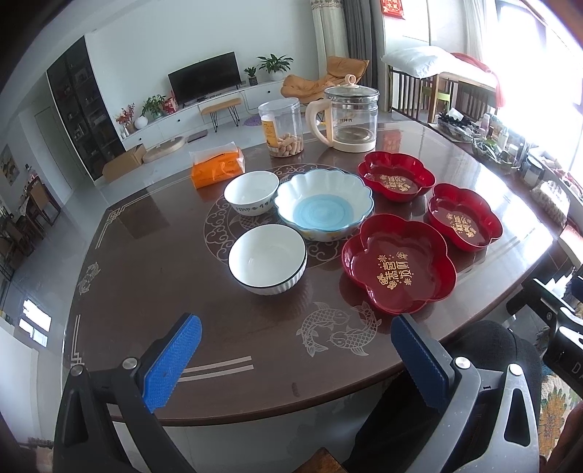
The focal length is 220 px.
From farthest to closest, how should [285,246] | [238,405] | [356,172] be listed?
1. [356,172]
2. [285,246]
3. [238,405]

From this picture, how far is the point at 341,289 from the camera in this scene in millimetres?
333

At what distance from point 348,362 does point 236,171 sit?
0.52 m

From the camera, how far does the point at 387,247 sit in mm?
362

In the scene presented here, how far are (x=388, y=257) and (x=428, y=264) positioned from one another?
74 mm

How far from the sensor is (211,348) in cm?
29.6

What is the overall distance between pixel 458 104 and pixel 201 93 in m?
3.63

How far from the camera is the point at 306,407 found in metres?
0.24

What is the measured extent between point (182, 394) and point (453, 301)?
1.449 feet

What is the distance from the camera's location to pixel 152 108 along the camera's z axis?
2.05 meters

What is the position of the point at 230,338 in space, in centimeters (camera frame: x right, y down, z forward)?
(-9.5, 13.1, 30.4)

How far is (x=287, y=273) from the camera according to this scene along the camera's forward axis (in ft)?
1.07

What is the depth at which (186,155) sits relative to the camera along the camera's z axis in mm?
2060

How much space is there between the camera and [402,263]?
13.30 inches

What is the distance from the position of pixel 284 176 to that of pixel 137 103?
10.073 feet

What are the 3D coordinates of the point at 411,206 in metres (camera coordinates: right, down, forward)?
(0.249, -0.093, 0.425)

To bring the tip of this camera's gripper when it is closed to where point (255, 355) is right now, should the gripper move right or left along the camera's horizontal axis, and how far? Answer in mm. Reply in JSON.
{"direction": "left", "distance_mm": 55}

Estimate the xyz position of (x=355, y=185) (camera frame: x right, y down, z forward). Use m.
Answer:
(0.120, -0.128, 0.419)

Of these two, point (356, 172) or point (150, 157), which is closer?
point (356, 172)

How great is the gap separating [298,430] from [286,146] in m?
0.95

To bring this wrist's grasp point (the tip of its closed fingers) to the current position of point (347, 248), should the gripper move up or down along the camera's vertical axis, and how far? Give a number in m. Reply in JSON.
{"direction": "up", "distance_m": 0.037}

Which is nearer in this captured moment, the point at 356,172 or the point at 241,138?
the point at 356,172

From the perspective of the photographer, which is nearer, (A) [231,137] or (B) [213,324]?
(B) [213,324]

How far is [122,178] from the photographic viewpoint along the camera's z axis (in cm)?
212.4

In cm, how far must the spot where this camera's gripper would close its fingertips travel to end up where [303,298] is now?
20.7

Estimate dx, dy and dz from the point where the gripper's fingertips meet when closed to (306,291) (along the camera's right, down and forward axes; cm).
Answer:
(1.8, 2.9, 20.8)

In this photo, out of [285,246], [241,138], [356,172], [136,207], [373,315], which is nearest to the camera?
[373,315]
